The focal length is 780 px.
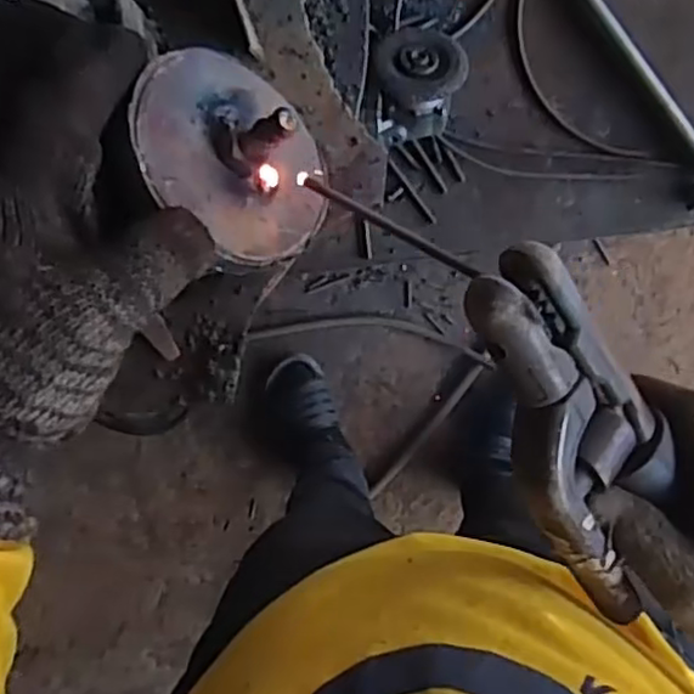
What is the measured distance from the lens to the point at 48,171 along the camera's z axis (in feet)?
0.971

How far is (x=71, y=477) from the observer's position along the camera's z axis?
1288 millimetres

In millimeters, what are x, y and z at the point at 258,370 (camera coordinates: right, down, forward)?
(-134, 37, 1248)

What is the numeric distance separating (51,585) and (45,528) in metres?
0.105

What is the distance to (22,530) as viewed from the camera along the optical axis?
309 millimetres

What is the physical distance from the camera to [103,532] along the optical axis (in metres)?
1.318

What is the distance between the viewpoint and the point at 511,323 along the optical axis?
0.866ft

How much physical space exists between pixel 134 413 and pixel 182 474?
1.293 ft

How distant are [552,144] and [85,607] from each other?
107.8cm

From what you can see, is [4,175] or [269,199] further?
[269,199]

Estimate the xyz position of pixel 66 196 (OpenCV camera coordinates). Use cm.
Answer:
(-10.0, -5.4, 29.8)

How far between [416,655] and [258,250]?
0.177 metres

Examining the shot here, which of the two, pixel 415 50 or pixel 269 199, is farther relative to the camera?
pixel 415 50

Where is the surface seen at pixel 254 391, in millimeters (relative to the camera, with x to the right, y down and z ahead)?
(-141, 72, 1251)

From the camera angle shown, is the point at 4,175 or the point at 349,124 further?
the point at 349,124

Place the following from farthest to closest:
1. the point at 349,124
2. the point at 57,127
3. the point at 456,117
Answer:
the point at 456,117, the point at 349,124, the point at 57,127

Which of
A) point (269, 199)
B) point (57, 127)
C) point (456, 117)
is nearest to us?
point (57, 127)

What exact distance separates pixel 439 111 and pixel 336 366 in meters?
0.653

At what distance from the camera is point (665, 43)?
648mm

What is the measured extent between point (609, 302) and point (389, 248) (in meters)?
0.607

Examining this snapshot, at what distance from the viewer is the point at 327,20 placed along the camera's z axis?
0.407 metres

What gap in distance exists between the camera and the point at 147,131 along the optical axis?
1.043ft

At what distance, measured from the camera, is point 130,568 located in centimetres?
132.2
